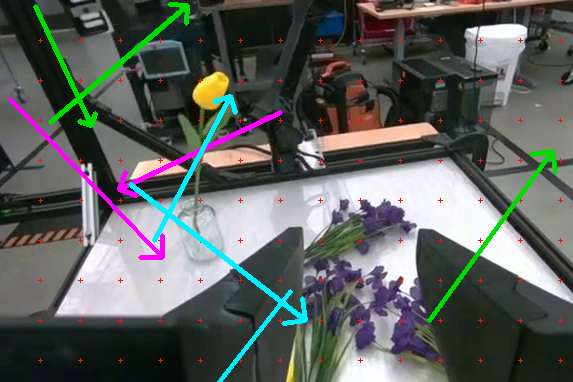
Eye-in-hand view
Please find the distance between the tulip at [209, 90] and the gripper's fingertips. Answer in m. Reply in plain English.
roughly 0.348 metres
